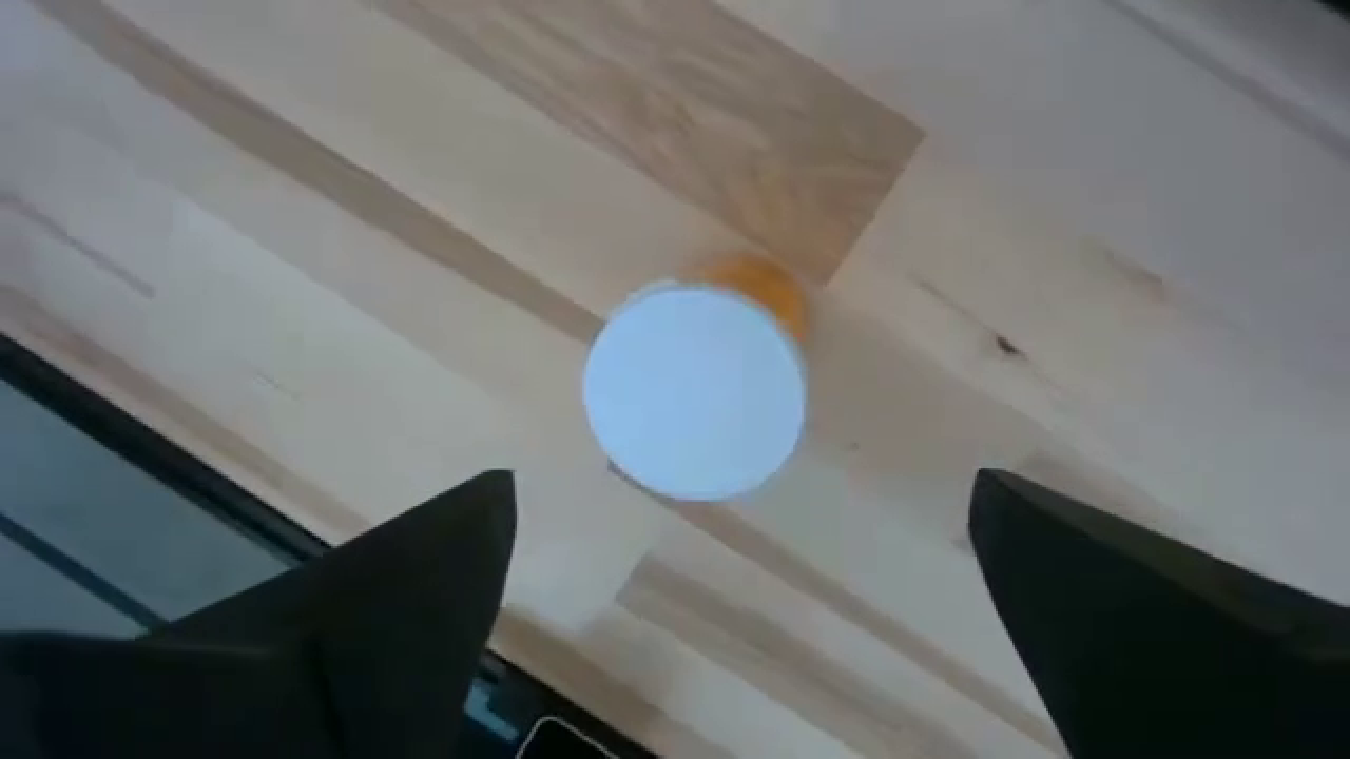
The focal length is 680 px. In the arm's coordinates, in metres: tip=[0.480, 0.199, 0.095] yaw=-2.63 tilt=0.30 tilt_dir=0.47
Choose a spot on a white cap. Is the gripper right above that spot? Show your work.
White cap: pixel (697, 370)
Spot straight below the gripper: (778, 429)
Gap right in the picture: about -0.017 m
Gap up in the picture: about 0.011 m
Picture right, in the arm's axes = (cos(yaw), sin(yaw)) = (cos(-2.63), sin(-2.63)) = (-0.872, -0.490)
Picture up, in the arm's axes = (-sin(yaw), cos(yaw)) = (0.490, -0.872)
Move = gap right * picture right + gap up * picture up = -0.017 * (-0.872, -0.490) + 0.011 * (0.490, -0.872) = (0.020, -0.001) m
Target = tip + move = (0.480, 0.199) + (0.020, -0.001) = (0.500, 0.198) m
Length of the move = sqrt(0.020^2 + (-0.001)^2) = 0.02002 m
Lined up (within 0.02 m)? 0.02002 >= 0.02, so no
